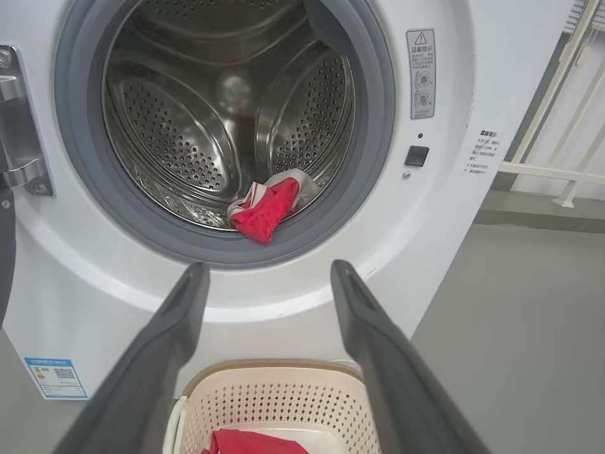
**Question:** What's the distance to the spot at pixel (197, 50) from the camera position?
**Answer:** Roughly 0.570 metres

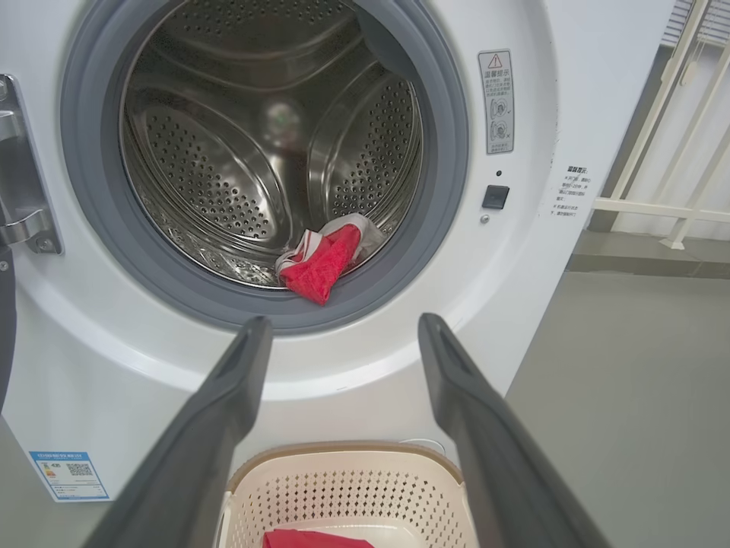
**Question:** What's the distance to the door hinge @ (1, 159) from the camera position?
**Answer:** Roughly 0.257 metres

